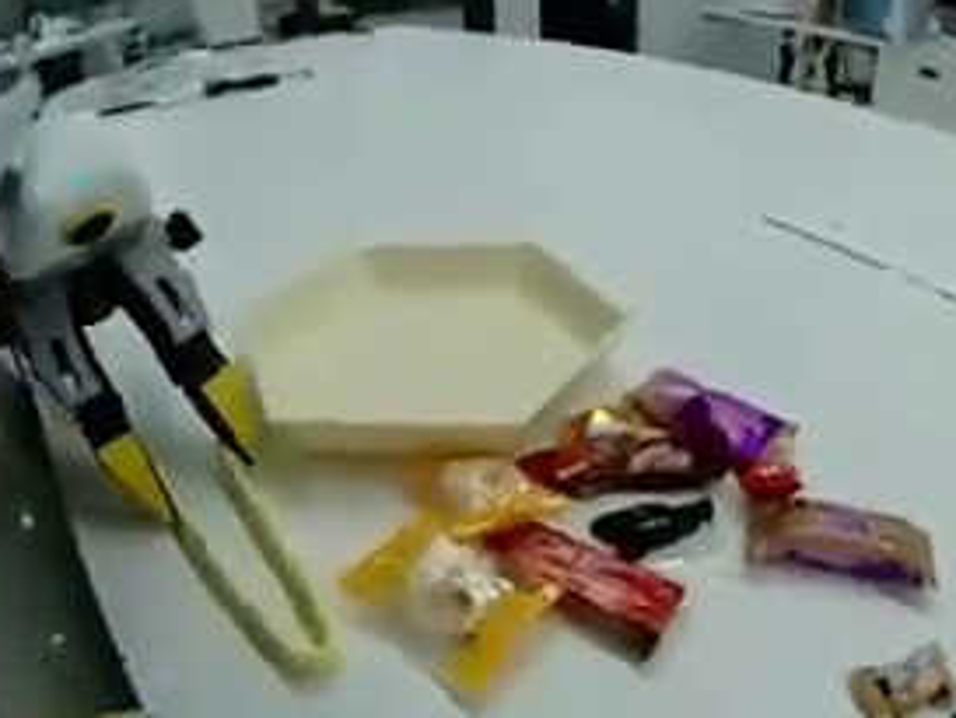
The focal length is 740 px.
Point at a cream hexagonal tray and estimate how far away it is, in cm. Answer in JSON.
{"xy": [404, 348], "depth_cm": 43.2}
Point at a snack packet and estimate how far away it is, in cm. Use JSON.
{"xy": [908, 688], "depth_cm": 23.9}
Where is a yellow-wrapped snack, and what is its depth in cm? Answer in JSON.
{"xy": [425, 572], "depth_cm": 26.8}
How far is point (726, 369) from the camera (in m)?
0.429
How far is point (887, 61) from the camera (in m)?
2.120
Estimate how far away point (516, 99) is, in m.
1.029
